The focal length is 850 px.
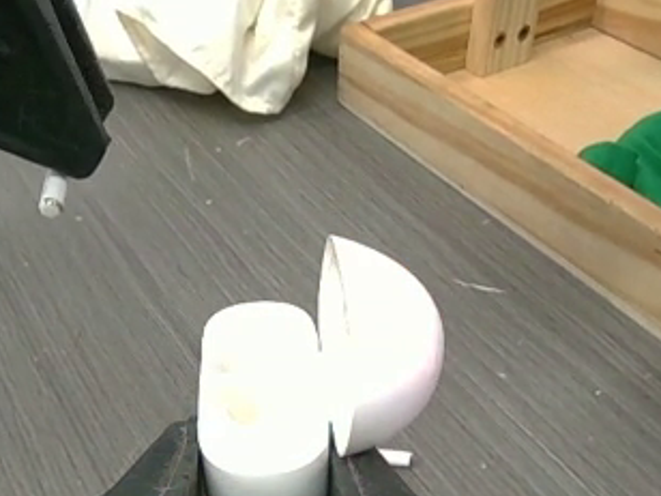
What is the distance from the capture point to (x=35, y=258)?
439 mm

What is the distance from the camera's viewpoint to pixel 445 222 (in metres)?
0.473

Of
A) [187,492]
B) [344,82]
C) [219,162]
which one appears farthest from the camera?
[344,82]

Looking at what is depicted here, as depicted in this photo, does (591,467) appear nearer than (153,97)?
Yes

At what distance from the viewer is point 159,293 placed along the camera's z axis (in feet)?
1.377

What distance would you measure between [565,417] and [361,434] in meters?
0.265

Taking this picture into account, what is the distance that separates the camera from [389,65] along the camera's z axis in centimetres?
51.2

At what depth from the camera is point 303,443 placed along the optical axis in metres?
0.124

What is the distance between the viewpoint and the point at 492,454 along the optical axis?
1.138ft

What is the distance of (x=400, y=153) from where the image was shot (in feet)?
1.727

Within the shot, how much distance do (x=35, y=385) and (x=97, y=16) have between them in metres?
0.286

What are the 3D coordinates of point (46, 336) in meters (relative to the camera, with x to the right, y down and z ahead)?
(-0.136, 0.042, 0.393)

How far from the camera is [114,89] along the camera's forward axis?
1.913 feet

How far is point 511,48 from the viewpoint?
23.46 inches

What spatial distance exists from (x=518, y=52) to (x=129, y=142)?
27.1cm

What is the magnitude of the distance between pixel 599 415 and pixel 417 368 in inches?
10.56

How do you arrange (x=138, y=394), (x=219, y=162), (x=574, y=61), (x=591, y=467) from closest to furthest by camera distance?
1. (x=591, y=467)
2. (x=138, y=394)
3. (x=219, y=162)
4. (x=574, y=61)

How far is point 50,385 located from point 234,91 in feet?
0.776

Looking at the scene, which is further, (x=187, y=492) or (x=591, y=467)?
(x=591, y=467)

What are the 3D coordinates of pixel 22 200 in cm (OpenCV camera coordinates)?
(-17.7, -2.7, 47.9)

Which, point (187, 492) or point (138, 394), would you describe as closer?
point (187, 492)

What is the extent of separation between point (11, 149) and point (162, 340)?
0.203 meters

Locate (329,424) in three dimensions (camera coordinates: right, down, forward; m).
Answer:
(0.000, 0.027, 0.128)
